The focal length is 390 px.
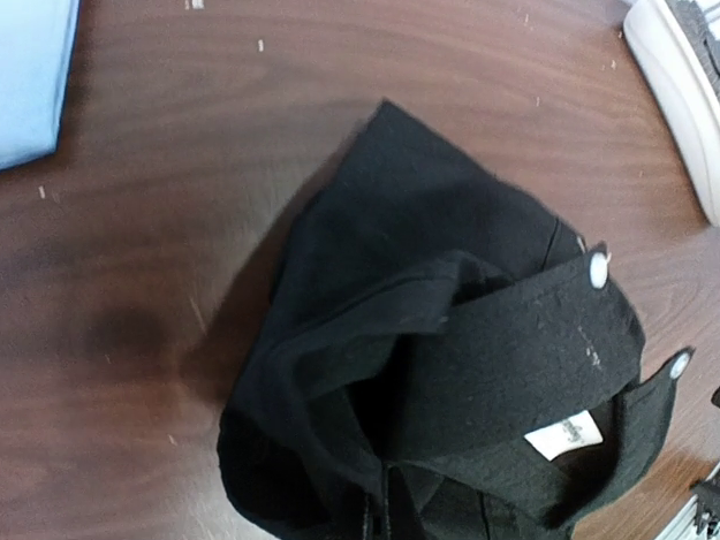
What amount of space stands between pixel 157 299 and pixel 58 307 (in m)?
0.053

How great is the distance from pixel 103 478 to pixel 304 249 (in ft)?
0.504

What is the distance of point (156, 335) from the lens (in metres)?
0.161

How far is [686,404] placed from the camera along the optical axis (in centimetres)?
30.4

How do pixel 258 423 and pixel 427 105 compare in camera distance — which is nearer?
pixel 258 423

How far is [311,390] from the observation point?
10.8 centimetres

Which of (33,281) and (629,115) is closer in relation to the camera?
(33,281)

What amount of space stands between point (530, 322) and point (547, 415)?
30 mm

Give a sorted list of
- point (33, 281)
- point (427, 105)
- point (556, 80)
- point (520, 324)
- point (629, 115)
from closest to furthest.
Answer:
1. point (520, 324)
2. point (33, 281)
3. point (427, 105)
4. point (556, 80)
5. point (629, 115)

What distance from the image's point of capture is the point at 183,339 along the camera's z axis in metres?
0.165

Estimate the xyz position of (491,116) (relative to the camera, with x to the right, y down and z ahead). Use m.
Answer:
(0.090, -0.107, 0.244)

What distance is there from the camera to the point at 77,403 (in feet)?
0.469

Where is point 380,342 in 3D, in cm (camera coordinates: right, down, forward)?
(0.6, 2.1, 11.3)

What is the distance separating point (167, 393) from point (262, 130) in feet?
0.454

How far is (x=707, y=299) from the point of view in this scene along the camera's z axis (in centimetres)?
34.4

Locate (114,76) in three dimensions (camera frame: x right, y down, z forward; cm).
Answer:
(-13.4, -10.6, 16.6)

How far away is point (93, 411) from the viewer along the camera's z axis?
0.477ft

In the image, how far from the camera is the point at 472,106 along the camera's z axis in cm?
24.0

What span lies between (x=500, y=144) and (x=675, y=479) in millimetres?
417

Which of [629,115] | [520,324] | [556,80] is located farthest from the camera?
[629,115]

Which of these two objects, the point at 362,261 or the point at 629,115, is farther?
the point at 629,115

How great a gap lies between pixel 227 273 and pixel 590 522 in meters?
0.336

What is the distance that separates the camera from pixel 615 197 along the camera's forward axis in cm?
28.5
